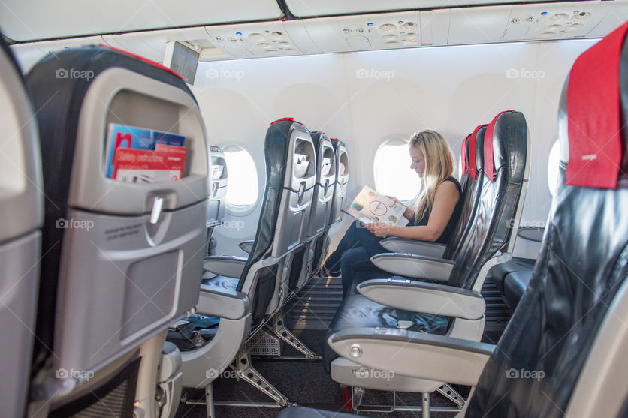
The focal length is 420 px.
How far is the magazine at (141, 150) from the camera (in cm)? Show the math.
Opposite edges: (106, 153), (186, 153)
True size ≈ 17.0 cm
Apparent size = 186 - 106 = 80 px
Distance from the camera = focal length * true size / apparent size = 420 * 17.0 / 80 = 89.2 cm
